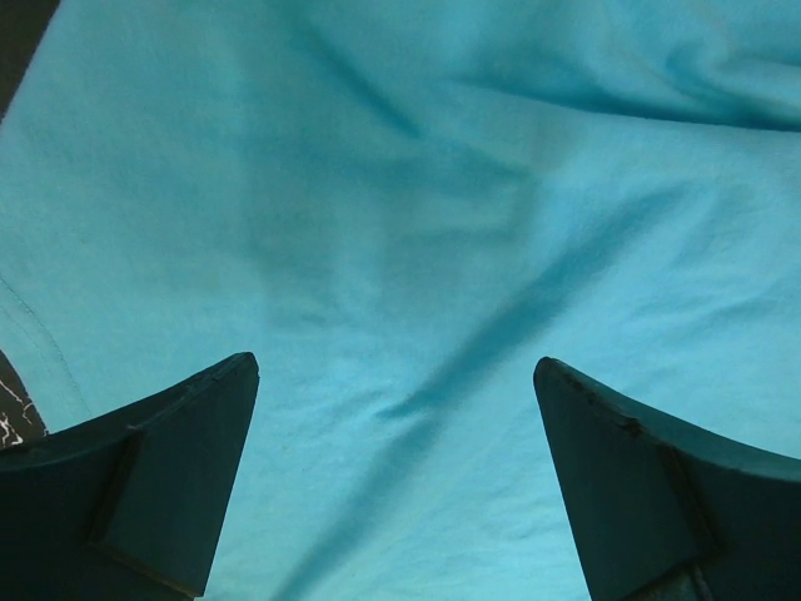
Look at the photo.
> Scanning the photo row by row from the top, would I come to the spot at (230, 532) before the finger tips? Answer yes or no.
No.
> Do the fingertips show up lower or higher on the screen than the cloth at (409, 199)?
Lower.
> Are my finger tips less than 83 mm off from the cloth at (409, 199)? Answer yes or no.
Yes.
